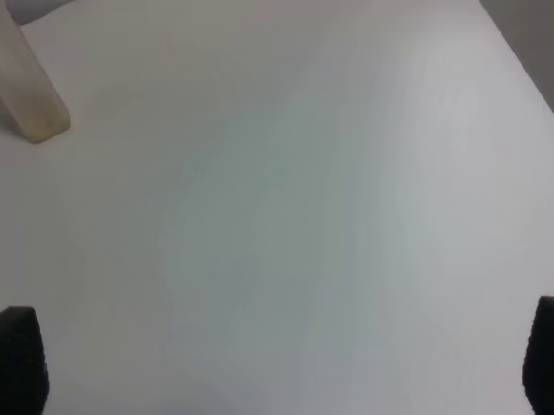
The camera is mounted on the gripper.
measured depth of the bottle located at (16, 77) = 19 inches.
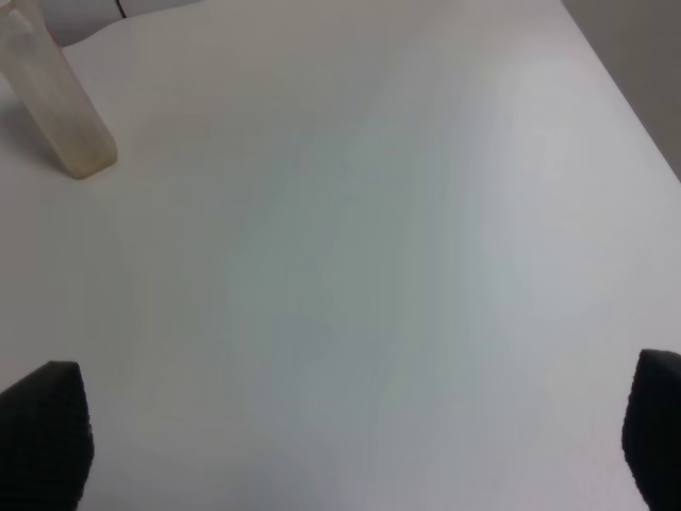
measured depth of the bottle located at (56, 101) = 19 inches.
